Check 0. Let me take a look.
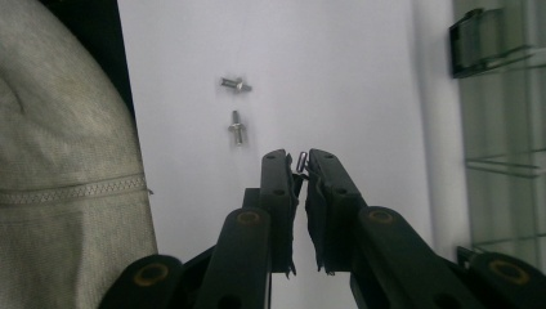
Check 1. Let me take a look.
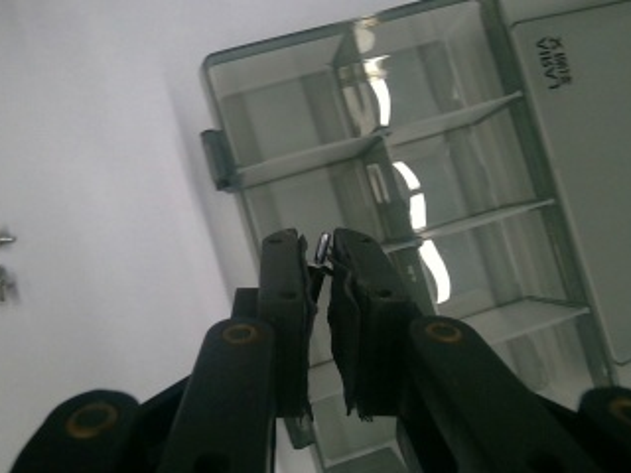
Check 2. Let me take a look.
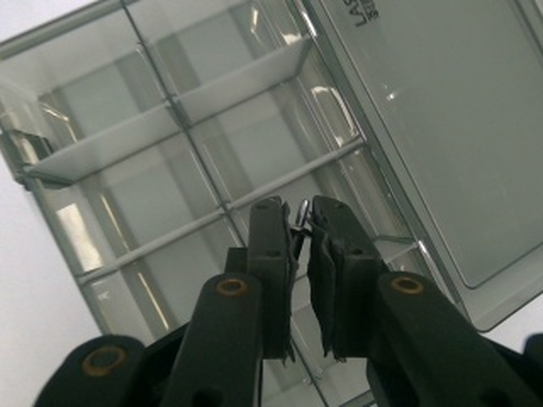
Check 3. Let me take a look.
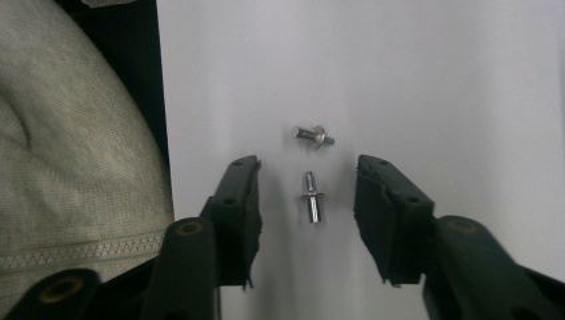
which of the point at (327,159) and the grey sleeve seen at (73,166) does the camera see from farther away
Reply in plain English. The grey sleeve seen at (73,166) is further.
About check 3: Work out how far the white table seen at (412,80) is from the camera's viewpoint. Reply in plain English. Its depth is about 11.0 centimeters.
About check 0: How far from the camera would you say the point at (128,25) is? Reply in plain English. Depth: 14.6 centimeters.
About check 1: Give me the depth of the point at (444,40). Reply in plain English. Looks like 22.7 centimeters.
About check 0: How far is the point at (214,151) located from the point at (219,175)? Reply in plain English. It's about 1.4 centimeters.
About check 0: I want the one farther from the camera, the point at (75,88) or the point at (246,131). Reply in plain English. The point at (75,88) is further away.
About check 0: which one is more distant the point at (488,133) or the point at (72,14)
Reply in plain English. That's the point at (72,14).
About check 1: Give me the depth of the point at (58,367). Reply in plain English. Roughly 19.5 centimeters.
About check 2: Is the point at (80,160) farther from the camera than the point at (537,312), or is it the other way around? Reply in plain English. My answer is the point at (537,312).
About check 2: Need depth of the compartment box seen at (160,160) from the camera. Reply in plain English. Roughly 18.5 centimeters.
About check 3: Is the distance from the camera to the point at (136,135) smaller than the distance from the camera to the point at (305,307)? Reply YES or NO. NO
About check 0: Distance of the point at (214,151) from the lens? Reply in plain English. The depth is 15.2 centimeters.
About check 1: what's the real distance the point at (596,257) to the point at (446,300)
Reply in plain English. It comes to 8.2 centimeters.
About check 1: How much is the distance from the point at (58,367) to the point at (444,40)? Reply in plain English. Best guess: 25.4 centimeters.
